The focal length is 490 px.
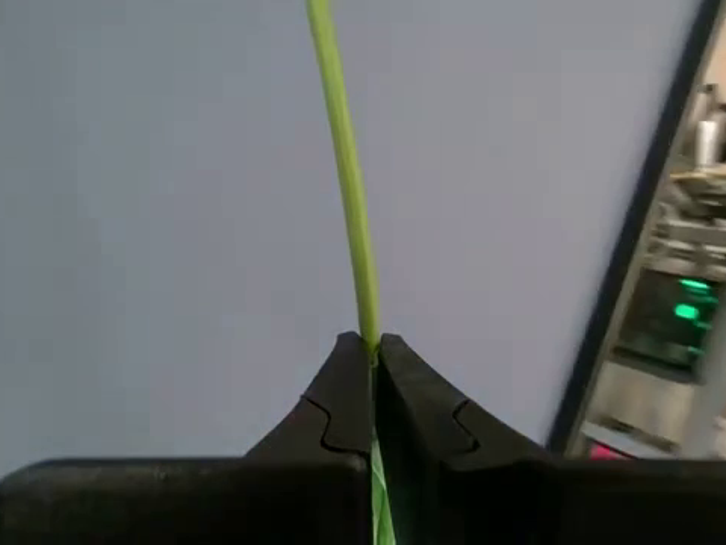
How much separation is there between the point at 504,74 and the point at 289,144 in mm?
172

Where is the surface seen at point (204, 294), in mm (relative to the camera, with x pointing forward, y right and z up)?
(203, -67, -9)

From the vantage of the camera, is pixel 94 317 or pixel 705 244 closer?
pixel 94 317

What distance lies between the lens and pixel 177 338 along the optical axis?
19.8 cm

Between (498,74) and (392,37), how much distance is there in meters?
0.10

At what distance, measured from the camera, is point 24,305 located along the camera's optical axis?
156 mm

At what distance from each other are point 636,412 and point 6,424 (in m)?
3.34

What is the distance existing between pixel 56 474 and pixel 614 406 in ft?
11.32

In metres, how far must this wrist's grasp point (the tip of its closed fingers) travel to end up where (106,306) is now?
0.12

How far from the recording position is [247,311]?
22.0cm

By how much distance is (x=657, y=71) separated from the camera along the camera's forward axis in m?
0.49

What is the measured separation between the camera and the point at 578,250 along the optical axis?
45.1 cm

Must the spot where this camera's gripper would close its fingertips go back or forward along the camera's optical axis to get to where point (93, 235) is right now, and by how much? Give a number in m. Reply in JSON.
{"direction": "forward", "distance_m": 0.058}

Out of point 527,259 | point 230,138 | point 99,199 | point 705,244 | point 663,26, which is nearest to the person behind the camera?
point 99,199

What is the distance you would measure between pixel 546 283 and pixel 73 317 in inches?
14.24

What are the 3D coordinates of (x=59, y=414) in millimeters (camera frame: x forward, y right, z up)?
(171, -112, -52)

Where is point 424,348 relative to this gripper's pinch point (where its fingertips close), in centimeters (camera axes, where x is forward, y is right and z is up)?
(21.1, 3.7, -3.1)

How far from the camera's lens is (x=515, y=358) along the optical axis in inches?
16.10

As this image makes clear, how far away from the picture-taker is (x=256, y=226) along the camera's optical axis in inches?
8.44

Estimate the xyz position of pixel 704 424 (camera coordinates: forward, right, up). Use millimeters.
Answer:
(2386, 1585, -711)

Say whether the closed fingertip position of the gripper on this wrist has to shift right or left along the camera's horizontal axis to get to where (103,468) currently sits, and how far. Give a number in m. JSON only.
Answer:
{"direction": "left", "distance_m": 0.021}

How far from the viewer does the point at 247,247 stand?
21.3cm

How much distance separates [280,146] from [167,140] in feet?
0.17

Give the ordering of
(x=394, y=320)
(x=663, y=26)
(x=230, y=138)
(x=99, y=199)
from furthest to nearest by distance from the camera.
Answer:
(x=663, y=26) > (x=394, y=320) > (x=230, y=138) > (x=99, y=199)

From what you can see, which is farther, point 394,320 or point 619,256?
point 619,256

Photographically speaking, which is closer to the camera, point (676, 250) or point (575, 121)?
point (575, 121)

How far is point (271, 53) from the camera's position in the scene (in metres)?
0.20
